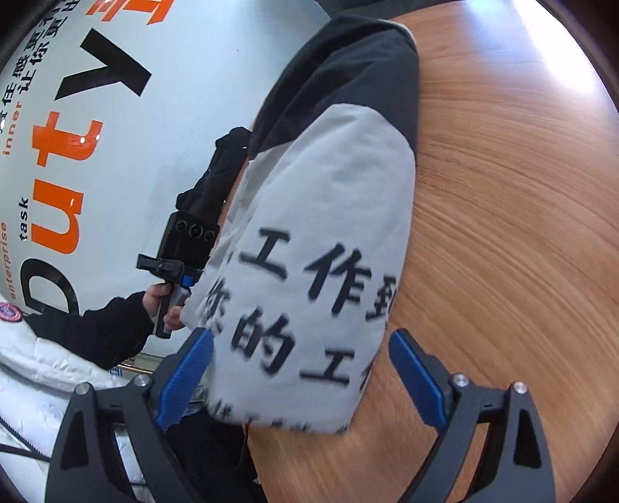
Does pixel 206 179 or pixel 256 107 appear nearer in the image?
pixel 206 179

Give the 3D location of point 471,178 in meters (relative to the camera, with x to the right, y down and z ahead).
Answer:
(0.104, -0.052, 0.111)

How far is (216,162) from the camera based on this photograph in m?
0.733

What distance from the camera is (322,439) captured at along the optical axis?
154 millimetres

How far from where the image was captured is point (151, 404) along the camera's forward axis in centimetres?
6.0

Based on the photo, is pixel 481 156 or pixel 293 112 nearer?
pixel 481 156

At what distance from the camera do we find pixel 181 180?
3.228 ft

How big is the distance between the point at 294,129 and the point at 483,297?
187 mm

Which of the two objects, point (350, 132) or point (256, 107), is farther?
point (256, 107)

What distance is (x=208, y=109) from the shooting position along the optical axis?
867 millimetres

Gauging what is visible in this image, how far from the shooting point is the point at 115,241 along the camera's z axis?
37.85 inches

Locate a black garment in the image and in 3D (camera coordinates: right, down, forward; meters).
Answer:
(217, 170), at (-0.277, -0.307, 0.710)

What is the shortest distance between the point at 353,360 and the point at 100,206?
4.266 feet

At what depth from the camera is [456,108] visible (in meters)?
0.123

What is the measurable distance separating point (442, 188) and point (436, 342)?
95mm

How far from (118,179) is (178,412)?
1.217 m

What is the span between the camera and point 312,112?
168 mm

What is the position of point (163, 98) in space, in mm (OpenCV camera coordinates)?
(-620, -746, 748)
